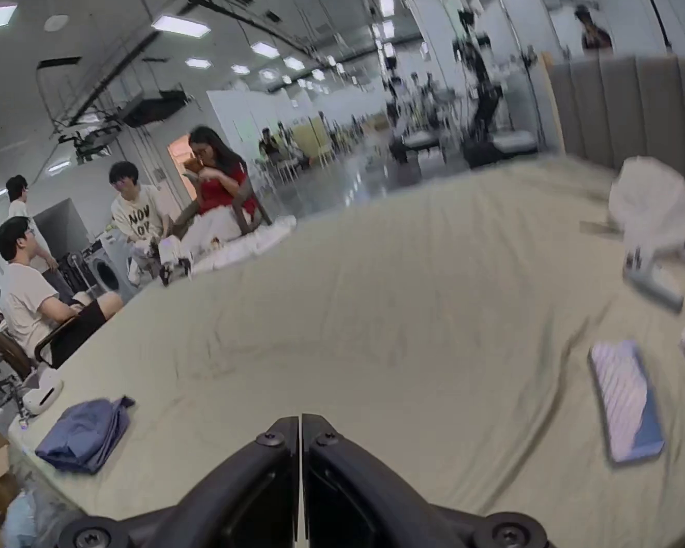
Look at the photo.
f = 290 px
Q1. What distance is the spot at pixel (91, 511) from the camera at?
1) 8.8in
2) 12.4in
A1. 1

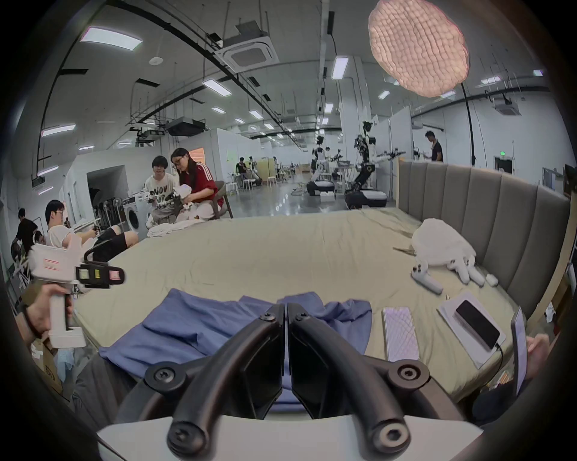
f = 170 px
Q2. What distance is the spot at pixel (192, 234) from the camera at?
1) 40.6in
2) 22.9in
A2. 1

